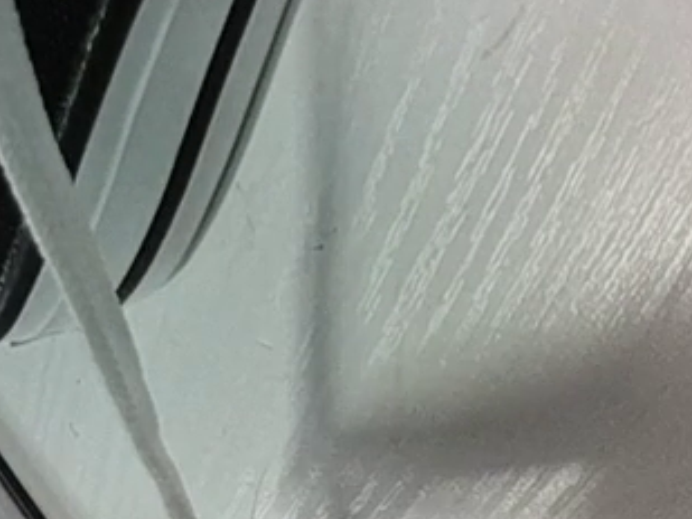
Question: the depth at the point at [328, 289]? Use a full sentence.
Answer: Measured from the camera, the point at [328, 289] is 9.6 cm away.

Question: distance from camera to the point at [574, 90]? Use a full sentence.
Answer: Measured from the camera, the point at [574, 90] is 7.1 cm away.

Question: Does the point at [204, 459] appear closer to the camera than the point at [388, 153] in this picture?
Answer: no

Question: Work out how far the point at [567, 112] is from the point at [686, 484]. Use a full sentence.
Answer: The point at [686, 484] lies at a distance from the point at [567, 112] of about 3.9 cm.

